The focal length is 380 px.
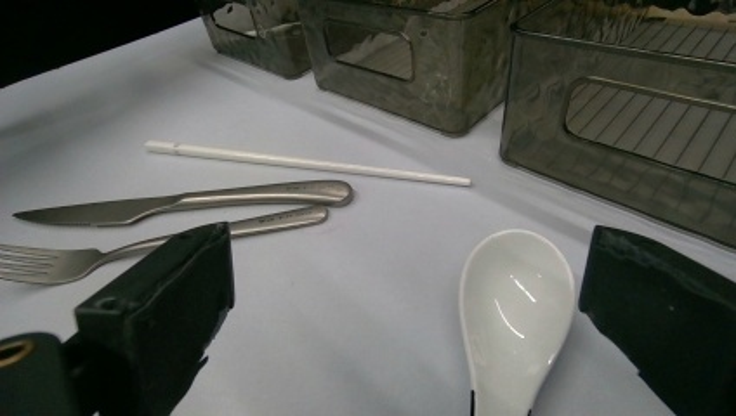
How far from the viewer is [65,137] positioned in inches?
13.05

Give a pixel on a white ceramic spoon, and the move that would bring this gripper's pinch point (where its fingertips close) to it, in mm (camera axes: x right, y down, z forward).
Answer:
(516, 304), offset (48, 30, 32)

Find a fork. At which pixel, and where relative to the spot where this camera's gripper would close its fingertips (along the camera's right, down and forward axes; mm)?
[106, 255], offset (-156, 20, 99)

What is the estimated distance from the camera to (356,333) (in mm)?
159

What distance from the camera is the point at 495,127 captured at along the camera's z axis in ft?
0.813

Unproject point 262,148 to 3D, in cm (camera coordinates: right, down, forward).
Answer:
(-7.5, -4.3, 27.3)

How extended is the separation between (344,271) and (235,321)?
5.5 cm

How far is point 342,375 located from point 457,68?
0.172 m

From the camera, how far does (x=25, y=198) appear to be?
272 millimetres

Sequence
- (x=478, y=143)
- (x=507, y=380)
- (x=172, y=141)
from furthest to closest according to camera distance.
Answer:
1. (x=172, y=141)
2. (x=478, y=143)
3. (x=507, y=380)

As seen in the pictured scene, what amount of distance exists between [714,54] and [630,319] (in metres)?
0.326

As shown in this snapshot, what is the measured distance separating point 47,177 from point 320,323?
0.268 metres

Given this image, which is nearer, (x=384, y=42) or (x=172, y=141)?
(x=172, y=141)

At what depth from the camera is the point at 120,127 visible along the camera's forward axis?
13.00 inches

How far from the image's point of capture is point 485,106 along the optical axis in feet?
0.819

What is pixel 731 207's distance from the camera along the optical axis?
15.1 cm

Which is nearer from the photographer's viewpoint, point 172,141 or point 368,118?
point 368,118

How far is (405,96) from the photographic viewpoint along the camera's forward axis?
254 mm

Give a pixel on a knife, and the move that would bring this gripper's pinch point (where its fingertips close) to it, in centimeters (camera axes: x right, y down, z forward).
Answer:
(186,203), offset (-12.0, -0.9, 12.0)

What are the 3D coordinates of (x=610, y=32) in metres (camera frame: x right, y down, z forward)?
(0.184, -0.134, 0.284)
